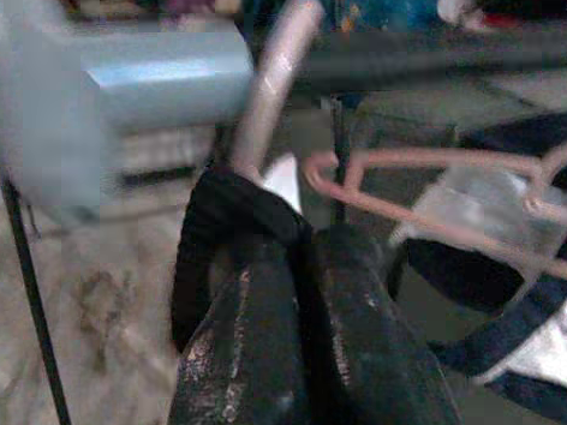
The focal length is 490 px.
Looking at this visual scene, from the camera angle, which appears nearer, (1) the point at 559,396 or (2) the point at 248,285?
(2) the point at 248,285

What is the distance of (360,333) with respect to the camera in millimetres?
65

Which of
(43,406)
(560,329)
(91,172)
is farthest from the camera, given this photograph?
(43,406)

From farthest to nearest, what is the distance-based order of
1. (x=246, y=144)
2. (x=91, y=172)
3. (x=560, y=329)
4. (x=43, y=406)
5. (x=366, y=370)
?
(x=43, y=406), (x=560, y=329), (x=246, y=144), (x=91, y=172), (x=366, y=370)

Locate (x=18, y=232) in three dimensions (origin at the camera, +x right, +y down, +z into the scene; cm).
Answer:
(-35.9, 2.7, 64.1)

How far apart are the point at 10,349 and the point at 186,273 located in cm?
95.7

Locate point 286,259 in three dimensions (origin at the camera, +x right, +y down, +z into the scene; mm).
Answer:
(0, 8, 84)

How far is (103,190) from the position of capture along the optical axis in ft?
0.301

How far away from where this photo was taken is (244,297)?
7.0 centimetres

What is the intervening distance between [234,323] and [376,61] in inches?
3.69

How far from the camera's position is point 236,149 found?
0.113 metres

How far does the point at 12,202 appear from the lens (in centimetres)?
62.2

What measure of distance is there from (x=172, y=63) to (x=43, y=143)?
30 mm

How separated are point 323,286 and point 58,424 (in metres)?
0.895

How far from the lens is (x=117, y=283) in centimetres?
108.6

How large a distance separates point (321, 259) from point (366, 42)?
77 mm

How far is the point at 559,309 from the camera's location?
1.398ft

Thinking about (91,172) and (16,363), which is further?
(16,363)

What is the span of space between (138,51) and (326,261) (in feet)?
0.191

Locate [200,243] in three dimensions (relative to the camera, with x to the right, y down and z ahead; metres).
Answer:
(-0.018, 0.007, 0.104)

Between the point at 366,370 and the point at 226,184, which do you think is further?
the point at 226,184

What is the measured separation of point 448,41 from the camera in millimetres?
158

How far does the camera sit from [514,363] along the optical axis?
1.454ft
